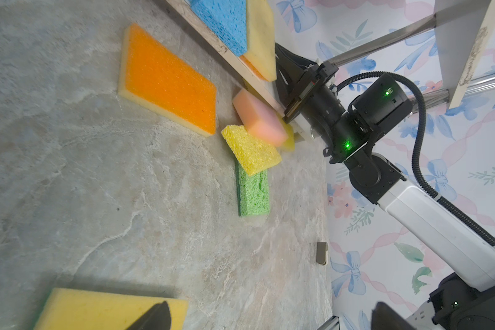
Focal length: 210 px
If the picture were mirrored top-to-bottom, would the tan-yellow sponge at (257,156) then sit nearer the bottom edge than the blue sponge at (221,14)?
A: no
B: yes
A: no
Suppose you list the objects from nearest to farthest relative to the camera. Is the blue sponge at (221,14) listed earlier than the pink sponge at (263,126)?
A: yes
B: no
A: yes
